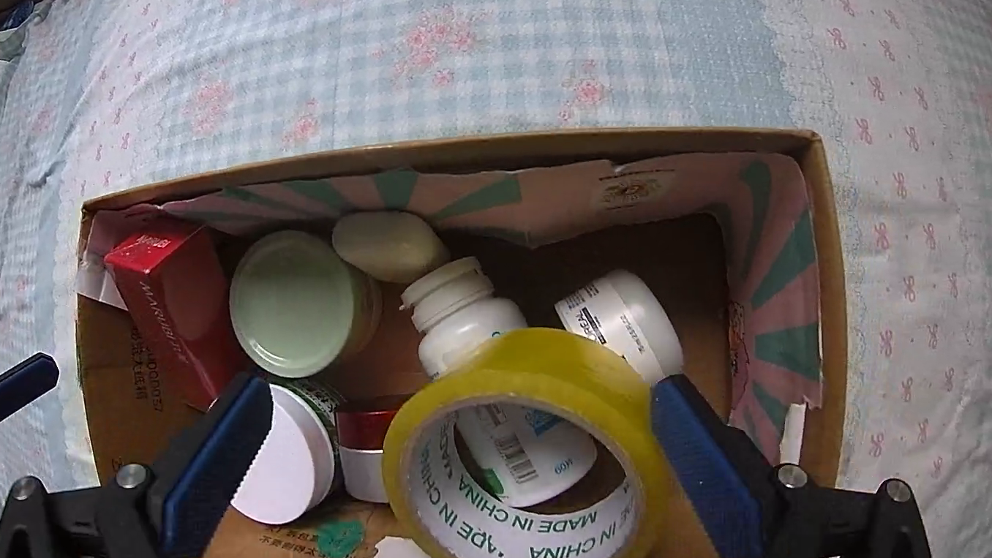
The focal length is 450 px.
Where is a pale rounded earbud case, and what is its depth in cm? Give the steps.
Location: (388, 246)
Edges: (332, 235), (448, 257)
Size in pixels = √((448 − 332)² + (257 − 235)²) = 118 px
True size ≈ 5.1 cm
Depth = focal length × true size ÷ size in pixels = 450 × 5.1 ÷ 118 = 19.4 cm
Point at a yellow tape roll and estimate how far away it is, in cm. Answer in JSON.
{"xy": [524, 454], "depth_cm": 16.1}
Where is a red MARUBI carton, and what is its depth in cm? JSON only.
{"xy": [180, 315], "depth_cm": 17.6}
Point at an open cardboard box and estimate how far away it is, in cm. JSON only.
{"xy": [824, 308], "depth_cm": 10.0}
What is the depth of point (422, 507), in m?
0.141
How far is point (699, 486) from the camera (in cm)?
8.1
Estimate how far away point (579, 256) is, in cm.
20.4
